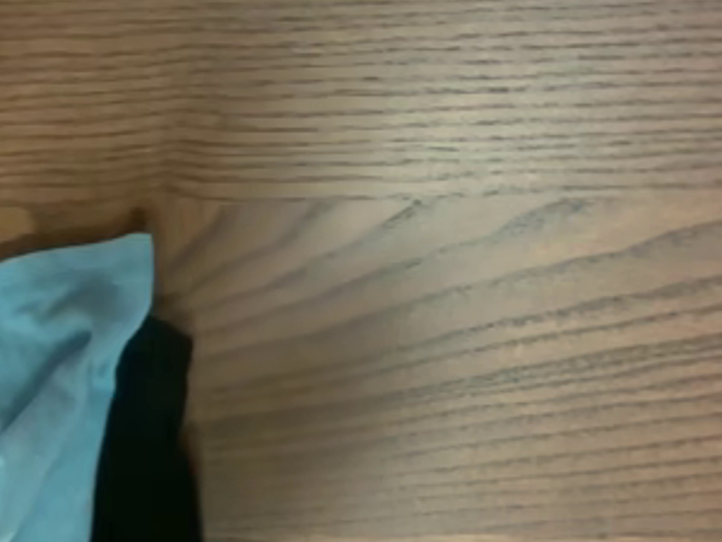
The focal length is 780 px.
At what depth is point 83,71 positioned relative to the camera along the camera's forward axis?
25.9 centimetres

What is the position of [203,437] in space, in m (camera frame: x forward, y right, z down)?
(0.273, -0.057, 0.060)

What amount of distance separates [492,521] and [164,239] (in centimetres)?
15.3

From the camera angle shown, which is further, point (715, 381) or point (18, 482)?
point (715, 381)

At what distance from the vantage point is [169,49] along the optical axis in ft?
0.857

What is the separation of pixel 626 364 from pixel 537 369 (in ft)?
0.097

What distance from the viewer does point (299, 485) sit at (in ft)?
0.910

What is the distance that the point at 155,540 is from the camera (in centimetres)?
26.7

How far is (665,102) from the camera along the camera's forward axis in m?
0.276

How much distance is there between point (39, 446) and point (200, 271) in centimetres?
8.1

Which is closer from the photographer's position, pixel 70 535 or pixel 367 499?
pixel 70 535

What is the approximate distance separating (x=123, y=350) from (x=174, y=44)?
0.104m

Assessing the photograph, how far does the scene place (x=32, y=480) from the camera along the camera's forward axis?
0.807ft

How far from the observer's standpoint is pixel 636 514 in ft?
0.944

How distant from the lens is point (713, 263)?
0.282m

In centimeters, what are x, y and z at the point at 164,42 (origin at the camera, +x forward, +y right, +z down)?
(26.1, -6.6, -7.7)

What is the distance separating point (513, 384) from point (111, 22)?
0.603 ft

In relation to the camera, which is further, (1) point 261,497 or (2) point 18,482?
(1) point 261,497

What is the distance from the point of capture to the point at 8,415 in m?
0.251

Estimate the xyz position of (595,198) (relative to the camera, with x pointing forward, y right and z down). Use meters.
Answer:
(0.277, 0.076, -0.023)

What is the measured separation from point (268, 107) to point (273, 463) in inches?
4.89
